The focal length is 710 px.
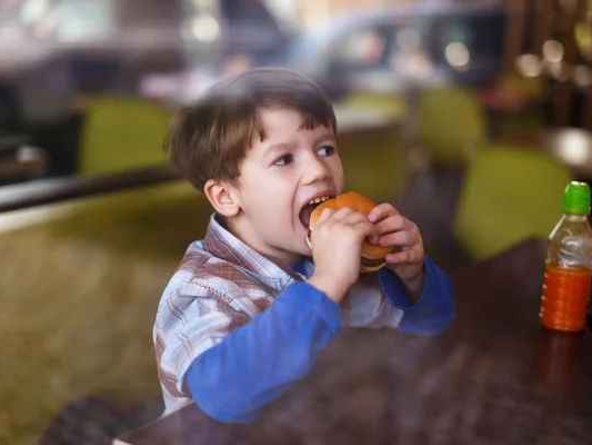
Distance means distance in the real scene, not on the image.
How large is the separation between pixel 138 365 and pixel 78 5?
1.45 m

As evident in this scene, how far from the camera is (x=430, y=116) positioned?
14.9 ft

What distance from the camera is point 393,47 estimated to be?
5322 mm

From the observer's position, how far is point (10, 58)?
2.45 meters

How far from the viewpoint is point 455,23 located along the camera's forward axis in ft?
18.6

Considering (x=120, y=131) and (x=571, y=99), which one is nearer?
(x=120, y=131)

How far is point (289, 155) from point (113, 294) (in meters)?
1.24

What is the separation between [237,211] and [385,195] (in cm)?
29

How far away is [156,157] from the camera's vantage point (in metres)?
1.33

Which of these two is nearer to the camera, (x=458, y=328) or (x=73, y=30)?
(x=458, y=328)

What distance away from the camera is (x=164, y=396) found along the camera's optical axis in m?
0.74

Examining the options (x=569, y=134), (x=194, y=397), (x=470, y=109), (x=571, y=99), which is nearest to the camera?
(x=194, y=397)

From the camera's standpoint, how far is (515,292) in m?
1.17

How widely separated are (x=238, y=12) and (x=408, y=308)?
1.70 meters

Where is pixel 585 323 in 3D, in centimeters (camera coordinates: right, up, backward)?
(42, -15, -103)

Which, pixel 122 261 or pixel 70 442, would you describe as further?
pixel 122 261

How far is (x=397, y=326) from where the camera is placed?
2.87 ft

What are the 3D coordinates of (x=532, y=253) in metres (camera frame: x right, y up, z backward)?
(0.45, -0.06, -1.33)

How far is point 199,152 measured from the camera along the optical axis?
26.9 inches

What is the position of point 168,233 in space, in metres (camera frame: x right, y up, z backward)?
(-0.25, -0.02, -1.39)

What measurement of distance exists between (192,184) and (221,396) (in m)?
0.23

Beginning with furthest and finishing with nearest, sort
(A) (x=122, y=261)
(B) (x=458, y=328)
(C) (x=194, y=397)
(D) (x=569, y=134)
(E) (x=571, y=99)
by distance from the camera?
(E) (x=571, y=99) → (D) (x=569, y=134) → (A) (x=122, y=261) → (B) (x=458, y=328) → (C) (x=194, y=397)

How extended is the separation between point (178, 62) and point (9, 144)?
615mm
